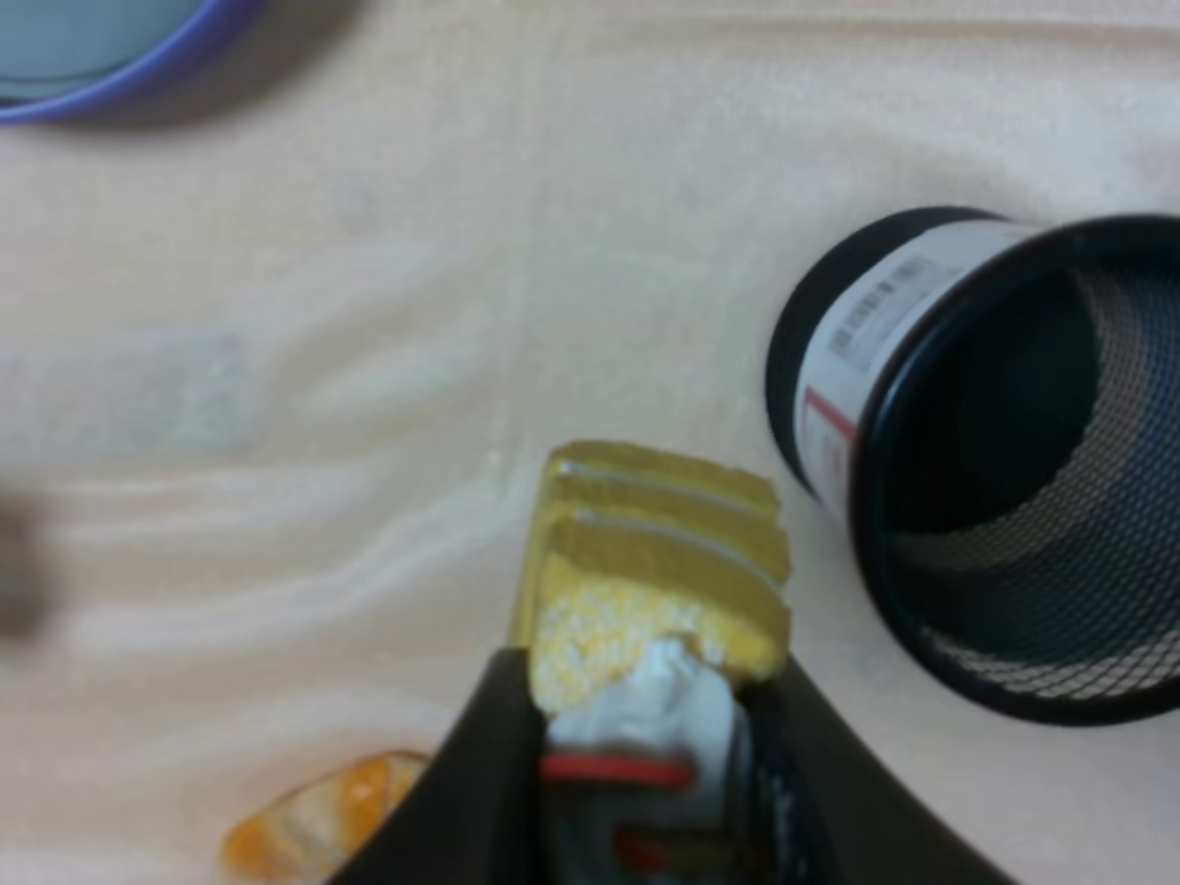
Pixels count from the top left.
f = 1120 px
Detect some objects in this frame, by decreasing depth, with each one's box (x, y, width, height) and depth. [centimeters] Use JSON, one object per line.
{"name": "orange and white object", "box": [221, 752, 207, 133], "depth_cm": 28.8}
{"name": "black mesh pen holder", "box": [767, 208, 413, 517], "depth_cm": 28.3}
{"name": "gray blurry object", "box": [0, 0, 201, 101], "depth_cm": 25.2}
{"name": "blue bowl", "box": [0, 0, 266, 125], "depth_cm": 22.8}

